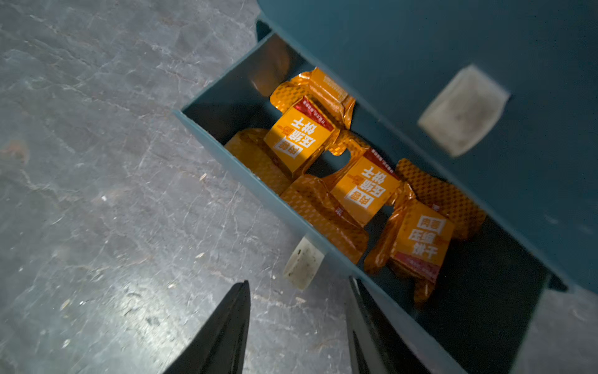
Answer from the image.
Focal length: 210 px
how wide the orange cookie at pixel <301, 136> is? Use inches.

1.9 inches

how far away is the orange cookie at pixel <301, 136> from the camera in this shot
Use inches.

6.1 inches

